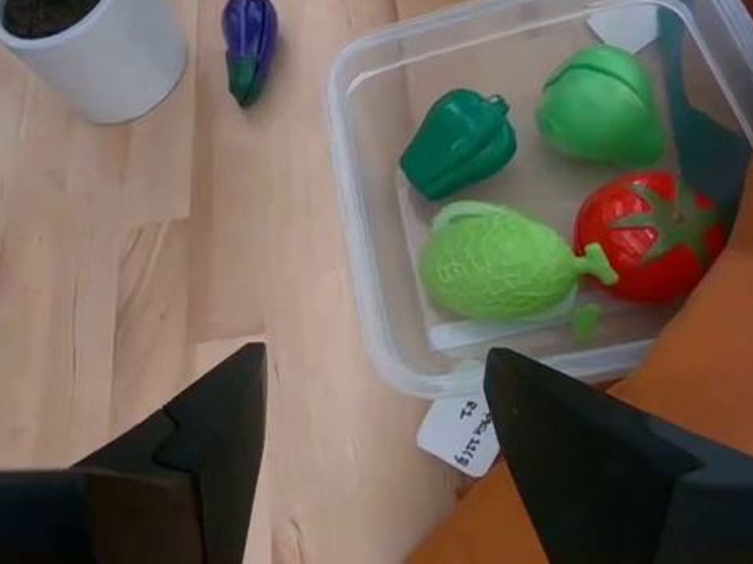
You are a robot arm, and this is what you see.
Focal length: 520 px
Suppose the image is cut in two down the middle and only the right piece is saved. Is the purple eggplant in the saved piece?
no

Seen from the wrist camera, if a straight sideways move brings the gripper against the purple eggplant, which side of the purple eggplant, left or right, gets touched?
right

